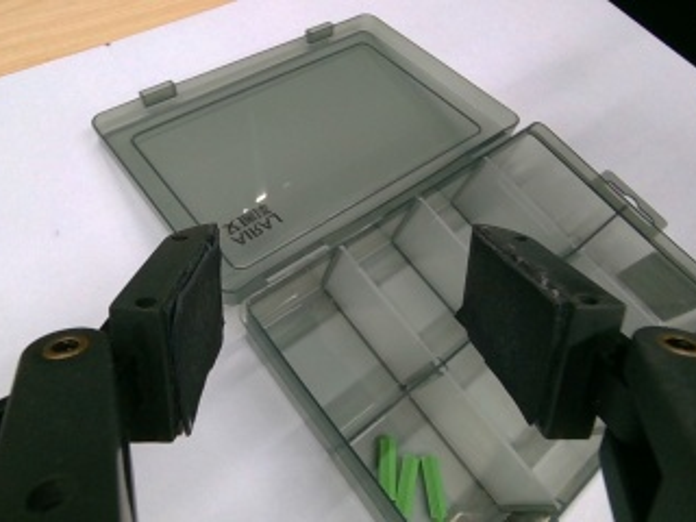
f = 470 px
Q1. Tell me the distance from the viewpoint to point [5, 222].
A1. ~21.4 cm

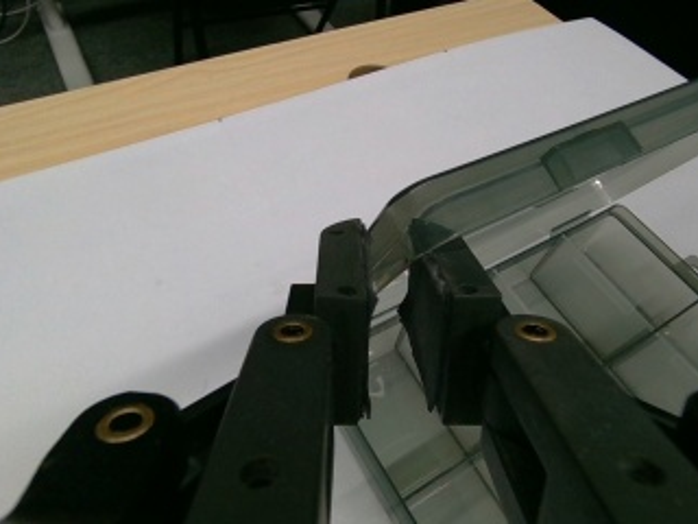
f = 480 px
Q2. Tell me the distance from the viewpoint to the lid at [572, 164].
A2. ~10.1 cm

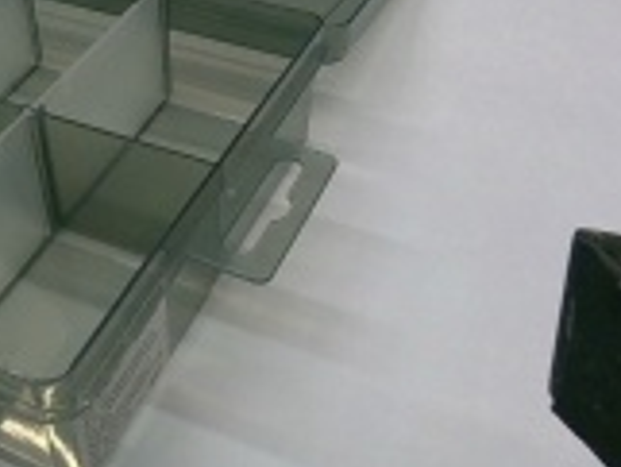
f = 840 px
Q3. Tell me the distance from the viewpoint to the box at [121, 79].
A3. ~22.4 cm

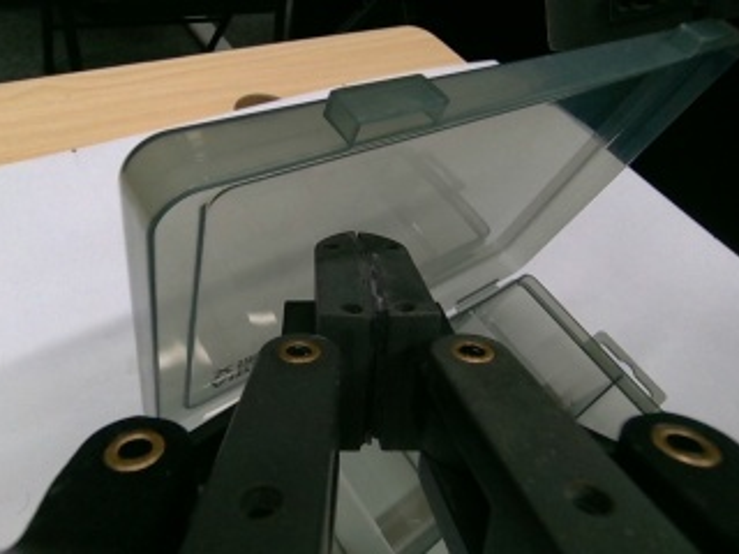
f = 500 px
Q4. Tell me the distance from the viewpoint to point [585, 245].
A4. ~36.2 cm

